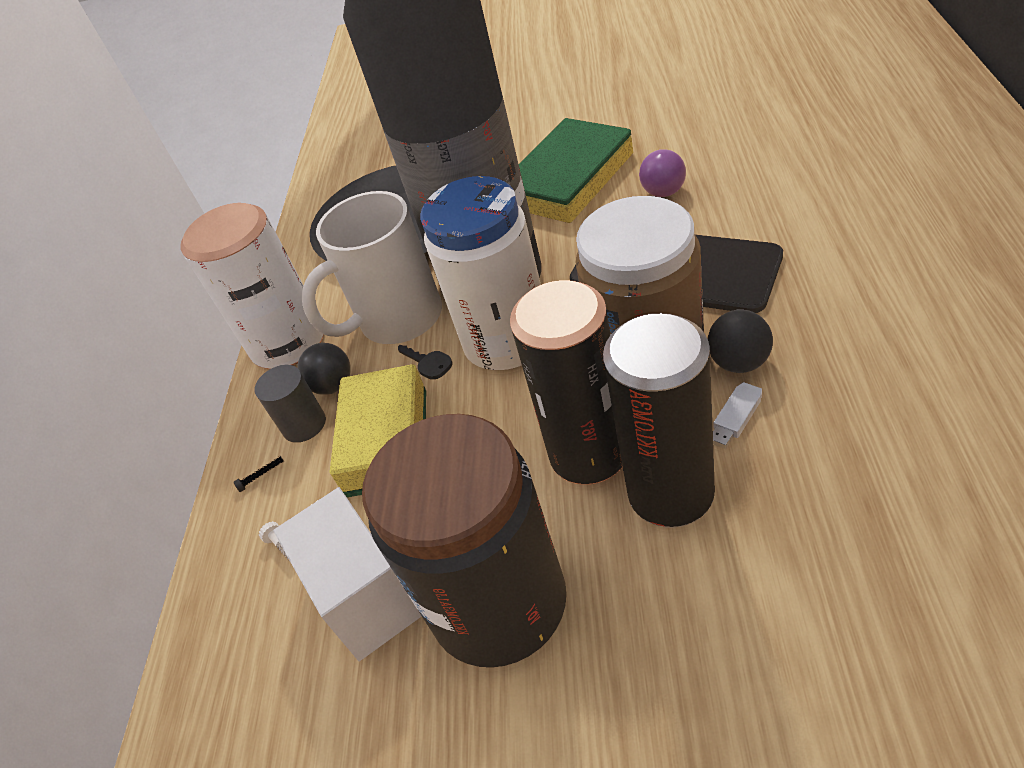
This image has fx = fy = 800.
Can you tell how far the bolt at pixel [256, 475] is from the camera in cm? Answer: around 57 cm
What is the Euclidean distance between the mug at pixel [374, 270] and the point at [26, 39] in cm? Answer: around 71 cm
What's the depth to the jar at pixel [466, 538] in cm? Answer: around 35 cm
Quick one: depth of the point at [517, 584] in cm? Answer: around 39 cm
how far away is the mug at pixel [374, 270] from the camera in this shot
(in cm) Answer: around 59 cm
